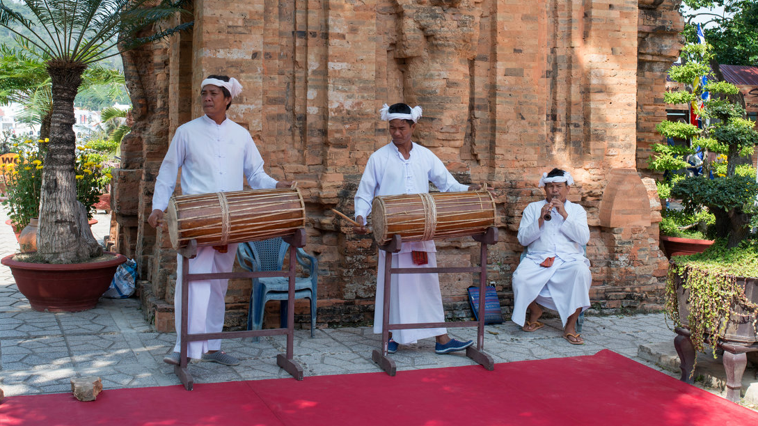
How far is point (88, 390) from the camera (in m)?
4.352
